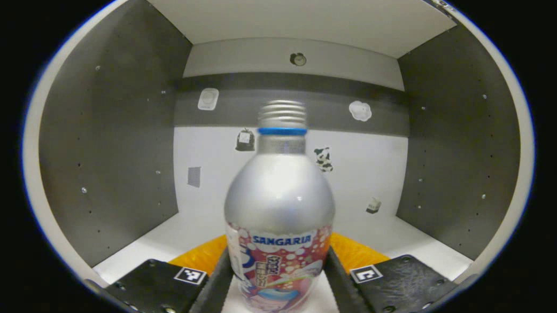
Measured in 3D, the distance from the surface at 274,154 to the surface at 264,219 is 3.9 cm.
The surface at 219,163 has a depth from the camera of 28.0 cm.
Seen from the camera, the white shelf near 409,238 lies at a depth of 19.7 cm.
Measured from the camera, the bottle near 279,212 is 7.5 cm away.
